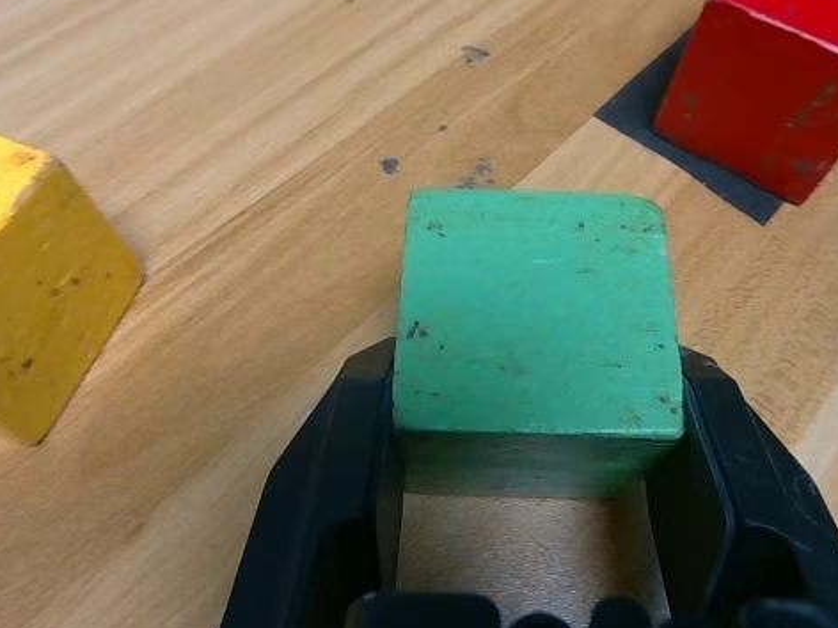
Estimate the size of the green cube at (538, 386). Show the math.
Physical size: about 4.9 cm
Edge pixels: (538, 190), (538, 495)
Apparent size = 495 - 190 = 305 px
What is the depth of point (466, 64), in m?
0.173
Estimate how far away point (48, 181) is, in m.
0.108
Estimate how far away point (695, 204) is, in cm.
15.6
